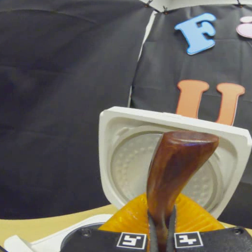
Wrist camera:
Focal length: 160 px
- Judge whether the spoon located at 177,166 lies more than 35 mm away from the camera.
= Yes.
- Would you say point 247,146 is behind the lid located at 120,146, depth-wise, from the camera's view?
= No.
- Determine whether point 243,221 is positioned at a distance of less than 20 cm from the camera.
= No.
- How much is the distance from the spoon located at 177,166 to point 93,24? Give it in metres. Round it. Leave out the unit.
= 1.17
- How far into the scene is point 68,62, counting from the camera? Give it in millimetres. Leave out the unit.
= 843
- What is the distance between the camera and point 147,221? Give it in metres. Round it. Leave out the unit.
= 0.09
